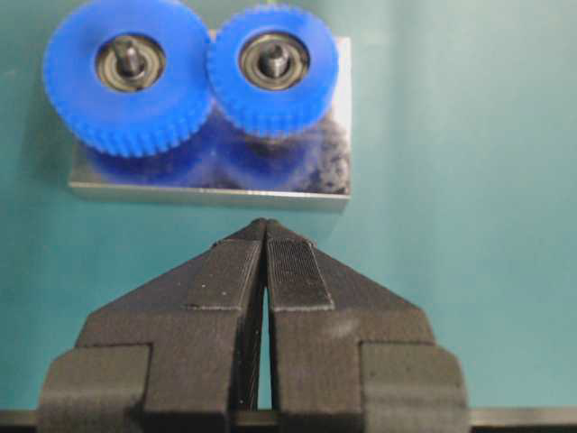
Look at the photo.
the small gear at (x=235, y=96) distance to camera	26 cm
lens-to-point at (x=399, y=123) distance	34 cm
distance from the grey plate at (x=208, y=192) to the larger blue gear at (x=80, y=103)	8 cm
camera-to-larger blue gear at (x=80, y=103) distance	26 cm
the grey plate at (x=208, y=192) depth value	30 cm
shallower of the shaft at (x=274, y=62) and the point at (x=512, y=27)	the shaft at (x=274, y=62)
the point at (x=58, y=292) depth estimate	30 cm
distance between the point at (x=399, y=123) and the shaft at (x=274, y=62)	10 cm
